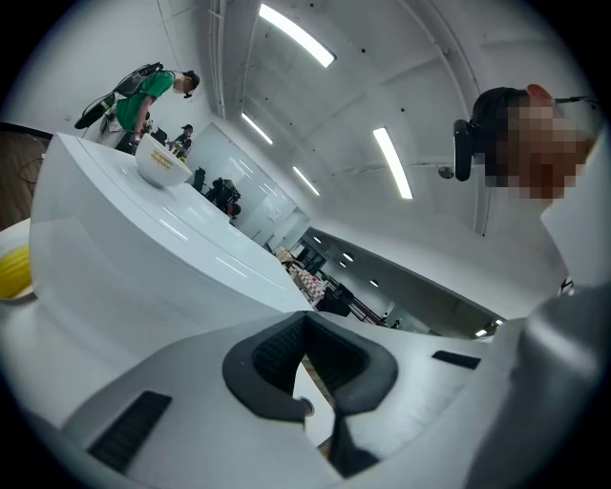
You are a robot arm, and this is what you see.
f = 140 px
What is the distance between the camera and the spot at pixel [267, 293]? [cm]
19.4cm

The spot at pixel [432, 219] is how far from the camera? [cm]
260.2cm

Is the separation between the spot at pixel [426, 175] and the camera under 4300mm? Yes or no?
Yes

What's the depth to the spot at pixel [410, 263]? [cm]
262.4cm

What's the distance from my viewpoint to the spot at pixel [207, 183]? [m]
4.039m

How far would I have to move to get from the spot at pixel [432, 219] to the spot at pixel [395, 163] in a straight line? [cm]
197.5cm

